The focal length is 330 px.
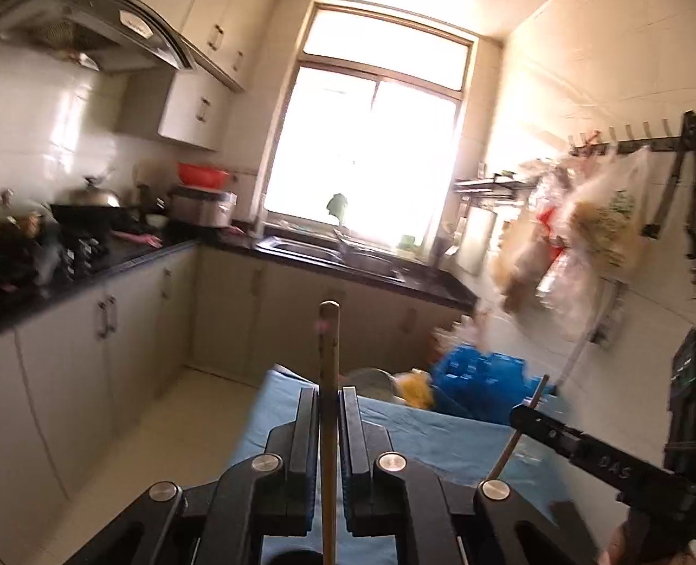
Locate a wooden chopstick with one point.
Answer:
(328, 360)

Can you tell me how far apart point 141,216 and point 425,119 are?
1.843m

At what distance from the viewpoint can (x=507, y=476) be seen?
0.548 meters

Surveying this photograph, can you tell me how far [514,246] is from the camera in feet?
3.928

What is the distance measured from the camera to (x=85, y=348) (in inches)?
30.43

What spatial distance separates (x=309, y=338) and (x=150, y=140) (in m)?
1.475

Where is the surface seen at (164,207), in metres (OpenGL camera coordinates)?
(-1.017, 0.443, -1.634)

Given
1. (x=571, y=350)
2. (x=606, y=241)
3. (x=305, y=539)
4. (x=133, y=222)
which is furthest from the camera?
(x=133, y=222)

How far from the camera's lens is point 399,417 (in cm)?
68.1

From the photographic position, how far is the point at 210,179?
5.889 feet

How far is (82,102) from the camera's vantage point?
933mm

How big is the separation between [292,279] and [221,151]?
108.6 centimetres

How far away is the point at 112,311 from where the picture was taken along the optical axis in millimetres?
909

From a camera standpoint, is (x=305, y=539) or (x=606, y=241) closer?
(x=305, y=539)

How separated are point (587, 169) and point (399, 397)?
0.925 m

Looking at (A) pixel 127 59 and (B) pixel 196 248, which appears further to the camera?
(B) pixel 196 248

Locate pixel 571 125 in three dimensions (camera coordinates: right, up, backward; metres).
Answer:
(0.880, 0.633, -0.984)

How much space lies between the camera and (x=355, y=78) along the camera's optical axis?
1.968 metres

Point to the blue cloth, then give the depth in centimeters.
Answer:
(440,436), 64.6 centimeters
